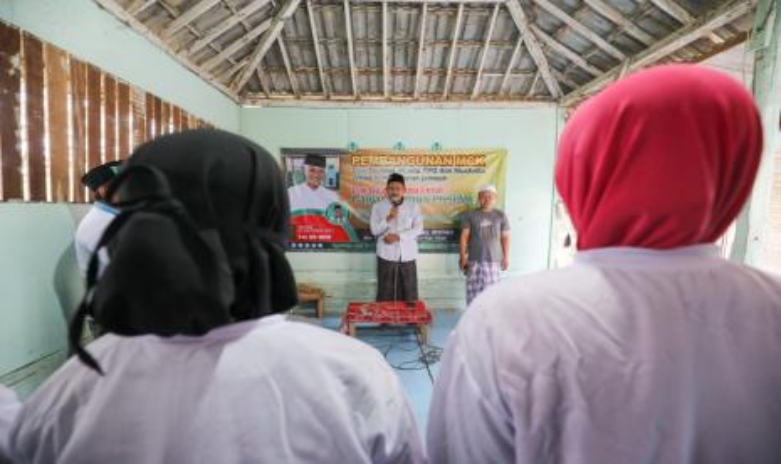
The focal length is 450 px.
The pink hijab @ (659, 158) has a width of 0.265 meters.
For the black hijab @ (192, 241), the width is 0.255 meters.
